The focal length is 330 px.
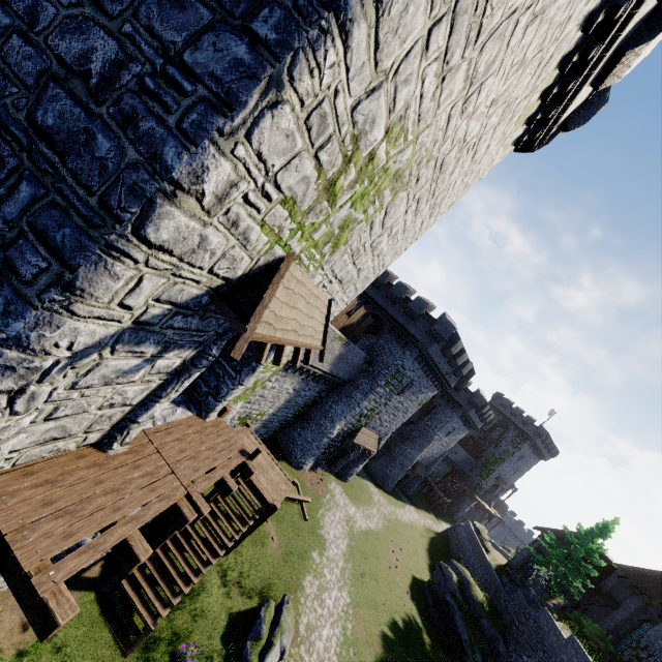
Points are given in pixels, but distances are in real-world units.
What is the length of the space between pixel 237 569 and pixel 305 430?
41.1 feet

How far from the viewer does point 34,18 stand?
3.35 m

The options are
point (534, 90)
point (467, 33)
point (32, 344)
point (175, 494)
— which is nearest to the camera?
point (32, 344)

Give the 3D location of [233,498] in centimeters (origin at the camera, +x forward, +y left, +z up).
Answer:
(1392, 411, -703)

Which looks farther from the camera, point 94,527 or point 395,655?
point 395,655

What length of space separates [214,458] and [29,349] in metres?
6.05

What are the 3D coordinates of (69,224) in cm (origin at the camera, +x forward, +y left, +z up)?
(306, 241, 98)

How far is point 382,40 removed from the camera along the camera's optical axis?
346 cm

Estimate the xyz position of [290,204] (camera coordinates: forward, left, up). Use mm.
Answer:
(4570, 564, 1750)

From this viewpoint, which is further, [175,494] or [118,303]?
[175,494]

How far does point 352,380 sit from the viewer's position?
27594 mm

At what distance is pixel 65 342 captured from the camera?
140 inches

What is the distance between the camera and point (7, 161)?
3242 mm

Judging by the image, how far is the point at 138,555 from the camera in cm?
530

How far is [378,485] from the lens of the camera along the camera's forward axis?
41156 mm

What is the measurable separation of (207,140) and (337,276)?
5.81 metres

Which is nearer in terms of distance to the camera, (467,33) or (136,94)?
(136,94)

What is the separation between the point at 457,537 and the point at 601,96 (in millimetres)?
44357

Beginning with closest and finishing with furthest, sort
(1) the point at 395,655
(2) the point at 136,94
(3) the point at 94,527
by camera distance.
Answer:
(2) the point at 136,94 < (3) the point at 94,527 < (1) the point at 395,655

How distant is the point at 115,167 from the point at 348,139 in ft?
9.08

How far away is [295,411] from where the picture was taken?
25.8 meters

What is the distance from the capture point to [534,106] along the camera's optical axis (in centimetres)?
941

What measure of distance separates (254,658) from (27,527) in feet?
40.0
